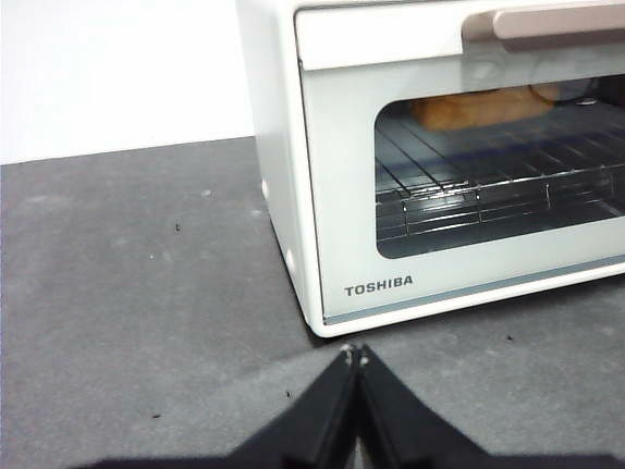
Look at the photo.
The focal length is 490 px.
1. How does the arm need to move the fingertips, in the gripper frame, to reach the cream oven at (328,163) in centimeters? Digits only. Use signs: + is right and up and forward.
(-1.5, 3.2, 13.5)
